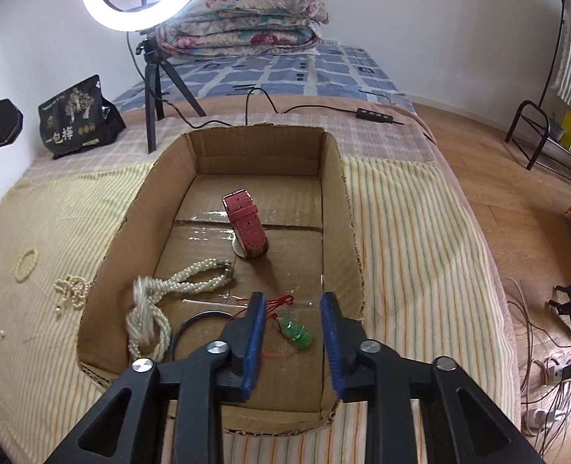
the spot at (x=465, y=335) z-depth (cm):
16.4
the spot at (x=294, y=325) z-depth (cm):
17.3
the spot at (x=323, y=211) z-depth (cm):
24.2
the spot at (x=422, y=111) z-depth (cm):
125.1
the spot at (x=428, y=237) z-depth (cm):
22.8
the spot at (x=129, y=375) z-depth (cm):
5.6
